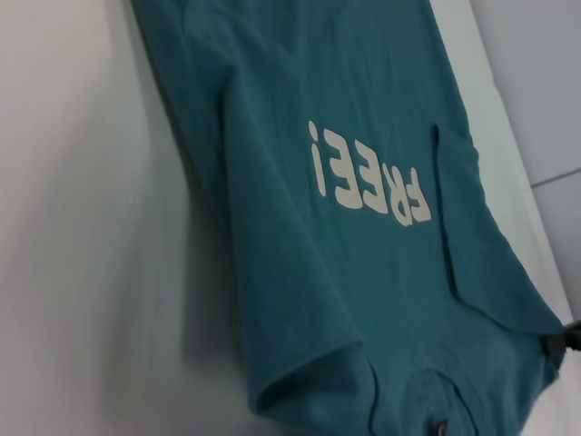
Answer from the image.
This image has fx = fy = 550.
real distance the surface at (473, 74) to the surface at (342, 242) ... 56.1 cm
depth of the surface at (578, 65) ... 84.6 cm
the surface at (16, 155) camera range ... 18.5 cm
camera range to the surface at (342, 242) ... 33.4 cm
